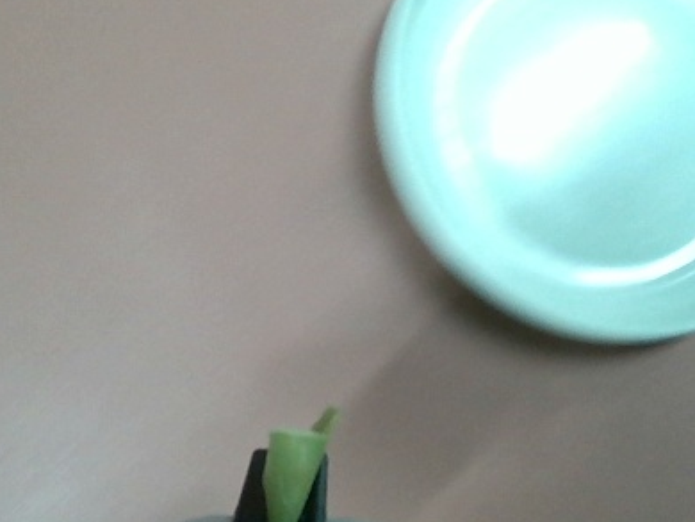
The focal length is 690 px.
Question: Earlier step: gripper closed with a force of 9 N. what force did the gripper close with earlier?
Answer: It closed with a force of 9 N.

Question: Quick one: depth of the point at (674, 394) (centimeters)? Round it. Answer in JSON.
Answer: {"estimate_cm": 29}

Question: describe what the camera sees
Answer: A shiny mint-green plate is partly in view at the upper right on a plain brownish-grey surface, with a green object held in a dark gripper at the bottom.

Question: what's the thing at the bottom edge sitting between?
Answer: The green object is between the dark gripper fingers.

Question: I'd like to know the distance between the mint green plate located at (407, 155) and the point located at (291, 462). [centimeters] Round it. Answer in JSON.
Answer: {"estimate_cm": 16}

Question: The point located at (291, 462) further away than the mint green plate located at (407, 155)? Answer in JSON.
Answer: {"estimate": false}

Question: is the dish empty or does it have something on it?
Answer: empty, as far as visible

